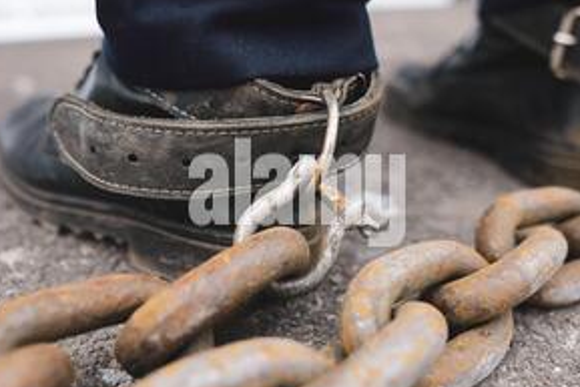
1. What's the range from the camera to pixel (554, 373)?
56.8 centimeters
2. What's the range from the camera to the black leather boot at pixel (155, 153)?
59.8 centimeters
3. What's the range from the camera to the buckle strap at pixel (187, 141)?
58.6 centimeters
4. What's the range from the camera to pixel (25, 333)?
47.8 centimeters
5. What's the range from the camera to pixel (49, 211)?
69.9 centimeters
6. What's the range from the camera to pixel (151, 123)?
59.2 centimeters
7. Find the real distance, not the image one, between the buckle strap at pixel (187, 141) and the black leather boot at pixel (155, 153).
2.5 centimeters
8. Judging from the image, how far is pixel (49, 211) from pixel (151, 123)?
14.8 centimeters
